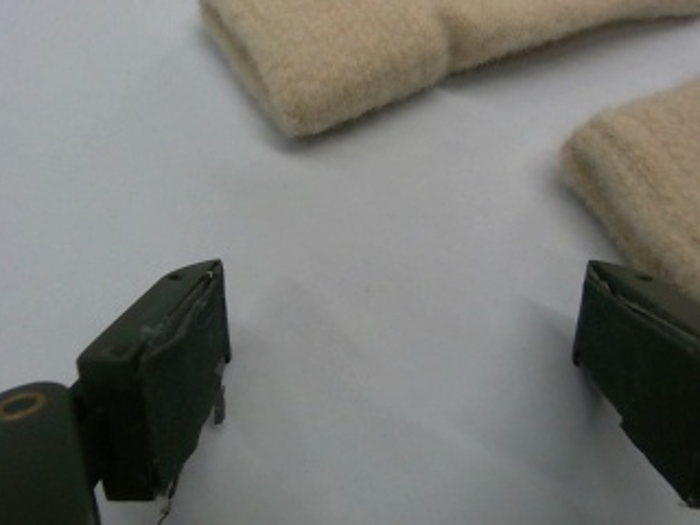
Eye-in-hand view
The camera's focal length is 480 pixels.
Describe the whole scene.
Two dark gripper fingers reach in from the lower left and right over a smooth, pale surface. Beyond them are pieces of fuzzy beige fabric, one at the top and one at the right, both partly cut off by the edge of the photo.
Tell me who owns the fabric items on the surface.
I can't tell who owns them from this photo.
Is the spot at pixel (248,180) or is the spot at pixel (460,383) the farther one from the camera?
The spot at pixel (248,180)
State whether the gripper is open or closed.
It is open.
